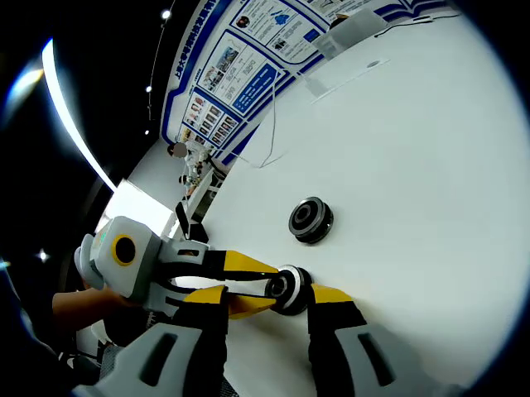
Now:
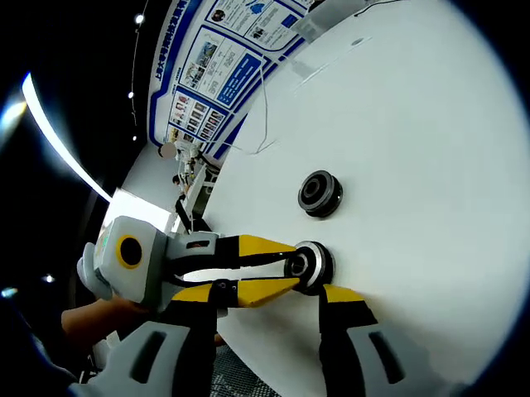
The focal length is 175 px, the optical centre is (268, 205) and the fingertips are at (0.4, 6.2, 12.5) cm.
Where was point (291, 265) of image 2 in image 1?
[272, 286]
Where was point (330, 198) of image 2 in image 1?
[318, 226]
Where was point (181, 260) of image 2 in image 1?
[171, 264]
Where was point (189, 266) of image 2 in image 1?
[178, 271]
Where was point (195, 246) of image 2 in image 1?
[186, 254]
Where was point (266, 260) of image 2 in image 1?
[249, 277]
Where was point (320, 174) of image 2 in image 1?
[312, 200]
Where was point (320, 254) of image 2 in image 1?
[300, 279]
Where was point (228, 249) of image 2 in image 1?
[215, 262]
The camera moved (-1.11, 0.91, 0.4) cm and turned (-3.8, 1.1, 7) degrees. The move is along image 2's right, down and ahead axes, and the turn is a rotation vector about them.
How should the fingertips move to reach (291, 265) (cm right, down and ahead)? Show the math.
Same point in image 1: (272, 286)
Lens distortion: small
With the camera's turn undone = (272, 286) rotated by (3.8, -1.1, -7) degrees = (277, 271)
Parallax in x = 277 - 291 = -14 px
Pixels from centre = 277 - 268 = 9 px
Depth = (focal length * move right - pixels from centre * move ahead) / parallax = (175 * (-1.11) - 9 * 0.4) / (-14) = (-194.25 - 3.6) / (-14) = -197.85 / (-14) = 14.1 cm
Right of the camera: about 2.0 cm
Down from the camera: about 5.2 cm
From the fingertips = (right, down, depth) - fingertips = (2.0, 5.2, 14.1) - (0.4, 6.2, 12.5) = (1.6, -1.0, 1.6) cm
Would closing now pinch that exact spot? no
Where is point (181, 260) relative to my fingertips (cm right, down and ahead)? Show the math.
Same point in image 1: (171, 264)
Lens distortion: too large to triangulate
Depth: about 14.3 cm
Right of the camera: about -8.0 cm
Down from the camera: about 5.1 cm
From the fingertips = (right, down, depth) - fingertips = (-8.0, 5.1, 14.3) - (0.4, 6.2, 12.5) = (-8.4, -1.1, 1.8) cm
Would closing now pinch that exact spot? no
